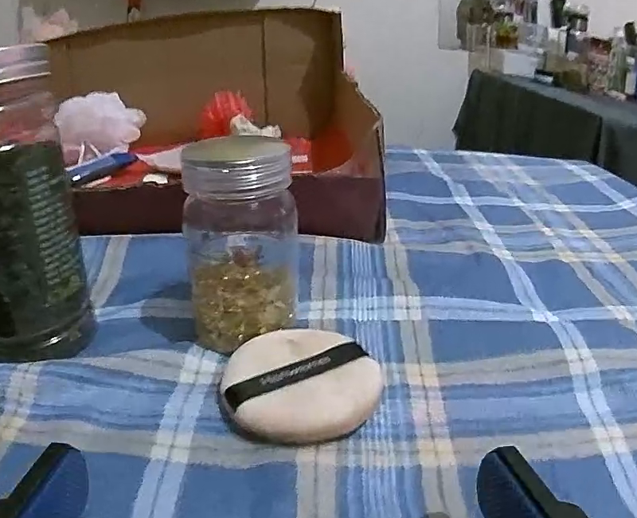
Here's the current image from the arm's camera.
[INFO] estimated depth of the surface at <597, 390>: 16.4 centimeters
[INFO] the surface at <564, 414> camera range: 15.6 centimeters
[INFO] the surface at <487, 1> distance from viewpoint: 118.9 centimeters
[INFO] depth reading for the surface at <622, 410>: 15.4 centimeters
